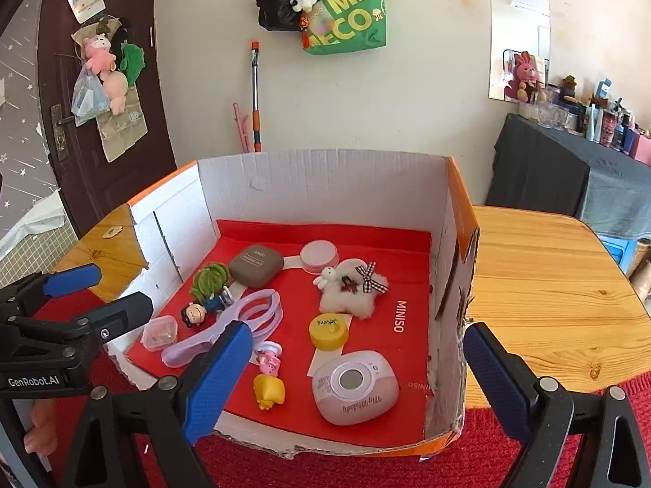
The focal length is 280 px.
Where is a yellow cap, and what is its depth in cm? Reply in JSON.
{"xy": [329, 331], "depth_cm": 20.1}
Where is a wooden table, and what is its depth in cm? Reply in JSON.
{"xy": [548, 285], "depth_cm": 24.8}
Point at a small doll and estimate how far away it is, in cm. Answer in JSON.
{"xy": [196, 312], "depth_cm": 20.8}
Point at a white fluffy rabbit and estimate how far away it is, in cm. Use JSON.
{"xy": [352, 287], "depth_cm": 23.8}
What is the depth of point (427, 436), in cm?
13.4
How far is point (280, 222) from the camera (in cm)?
30.3
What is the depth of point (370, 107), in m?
1.121
